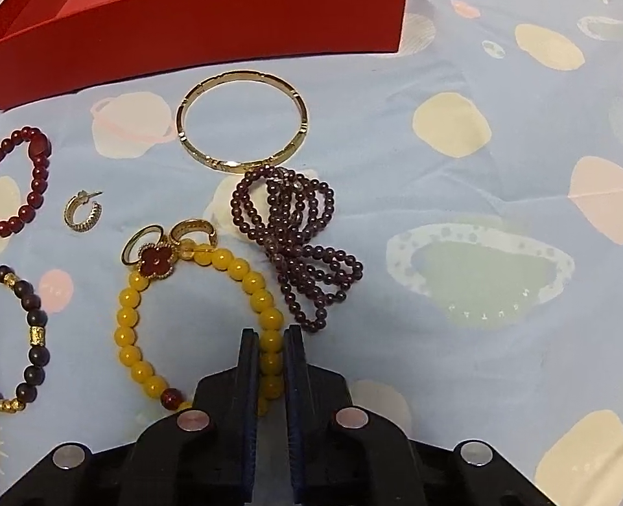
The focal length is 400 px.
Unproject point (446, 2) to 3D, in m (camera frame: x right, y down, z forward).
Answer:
(0.082, -0.143, 0.191)

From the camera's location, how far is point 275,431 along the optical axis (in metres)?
0.12

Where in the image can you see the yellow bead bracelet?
(192,326)

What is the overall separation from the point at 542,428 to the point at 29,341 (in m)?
0.19

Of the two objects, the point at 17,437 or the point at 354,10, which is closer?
the point at 17,437

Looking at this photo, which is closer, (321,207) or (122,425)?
(122,425)

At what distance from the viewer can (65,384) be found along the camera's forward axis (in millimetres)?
124

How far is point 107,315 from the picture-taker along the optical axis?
0.440 feet

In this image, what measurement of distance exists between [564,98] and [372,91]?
10.5 cm

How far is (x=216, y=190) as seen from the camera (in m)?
0.15

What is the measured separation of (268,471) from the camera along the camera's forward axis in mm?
112

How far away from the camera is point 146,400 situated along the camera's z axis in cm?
12.2

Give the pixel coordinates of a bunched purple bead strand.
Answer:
(299, 245)

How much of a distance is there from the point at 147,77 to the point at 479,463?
211 mm

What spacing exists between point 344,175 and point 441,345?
7.2cm

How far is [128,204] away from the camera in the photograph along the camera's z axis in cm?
15.3

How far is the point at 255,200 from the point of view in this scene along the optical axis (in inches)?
5.91

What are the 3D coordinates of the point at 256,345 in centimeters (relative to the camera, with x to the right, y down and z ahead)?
(-1.6, 2.7, 11.3)

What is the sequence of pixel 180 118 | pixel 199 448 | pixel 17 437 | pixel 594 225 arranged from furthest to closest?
pixel 180 118
pixel 594 225
pixel 17 437
pixel 199 448

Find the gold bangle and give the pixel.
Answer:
(242, 122)
